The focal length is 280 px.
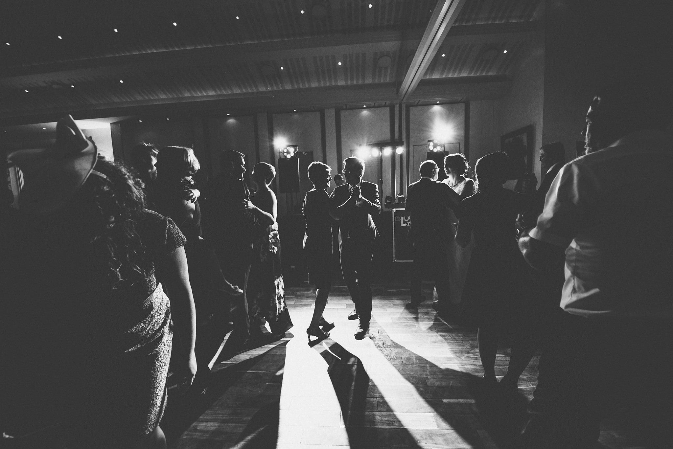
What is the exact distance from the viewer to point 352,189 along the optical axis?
244 centimetres

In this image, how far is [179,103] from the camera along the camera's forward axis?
662 centimetres

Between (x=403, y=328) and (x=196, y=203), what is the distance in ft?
7.28

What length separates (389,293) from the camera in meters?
3.73

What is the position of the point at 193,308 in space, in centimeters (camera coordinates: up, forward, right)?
(-30, 99, -51)

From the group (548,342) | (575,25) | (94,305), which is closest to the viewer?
(94,305)

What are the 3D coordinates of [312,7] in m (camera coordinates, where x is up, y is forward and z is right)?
(3.70, 4.72, -0.41)

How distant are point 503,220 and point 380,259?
3368mm

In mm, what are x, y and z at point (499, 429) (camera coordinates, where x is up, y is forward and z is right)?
(-1185, 1600, 942)

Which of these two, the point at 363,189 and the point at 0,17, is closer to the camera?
the point at 363,189

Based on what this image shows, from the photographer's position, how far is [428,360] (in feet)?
7.37

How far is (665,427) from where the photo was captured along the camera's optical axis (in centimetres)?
88

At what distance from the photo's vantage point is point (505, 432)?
1.58m

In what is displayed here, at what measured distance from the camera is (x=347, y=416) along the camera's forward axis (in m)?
1.72

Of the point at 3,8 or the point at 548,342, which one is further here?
the point at 3,8

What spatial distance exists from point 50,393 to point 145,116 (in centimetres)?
822

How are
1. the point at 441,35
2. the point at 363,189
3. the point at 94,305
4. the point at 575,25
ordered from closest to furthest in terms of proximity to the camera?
the point at 94,305, the point at 363,189, the point at 441,35, the point at 575,25

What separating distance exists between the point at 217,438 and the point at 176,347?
2.46ft

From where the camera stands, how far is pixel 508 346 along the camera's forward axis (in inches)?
95.7

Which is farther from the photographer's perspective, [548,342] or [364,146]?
[364,146]

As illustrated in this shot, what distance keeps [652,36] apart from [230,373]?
616 centimetres

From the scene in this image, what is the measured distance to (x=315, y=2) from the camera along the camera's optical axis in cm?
464

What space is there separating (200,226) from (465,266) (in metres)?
2.63
